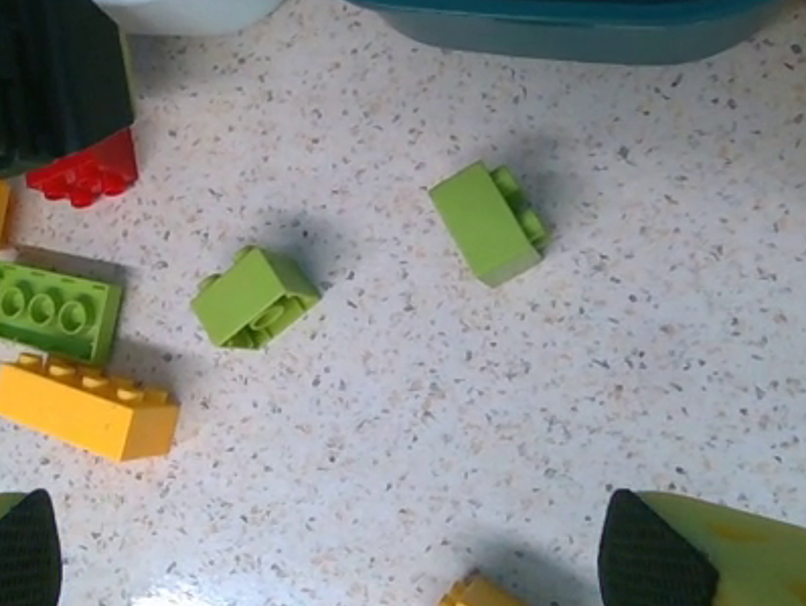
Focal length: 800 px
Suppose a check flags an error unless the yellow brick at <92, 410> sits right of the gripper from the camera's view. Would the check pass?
no

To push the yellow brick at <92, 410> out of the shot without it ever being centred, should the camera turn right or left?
right

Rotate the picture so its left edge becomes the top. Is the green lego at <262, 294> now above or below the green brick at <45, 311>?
below

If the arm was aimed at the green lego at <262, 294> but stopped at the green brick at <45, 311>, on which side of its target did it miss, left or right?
left

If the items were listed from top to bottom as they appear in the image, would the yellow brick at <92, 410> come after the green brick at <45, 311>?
yes

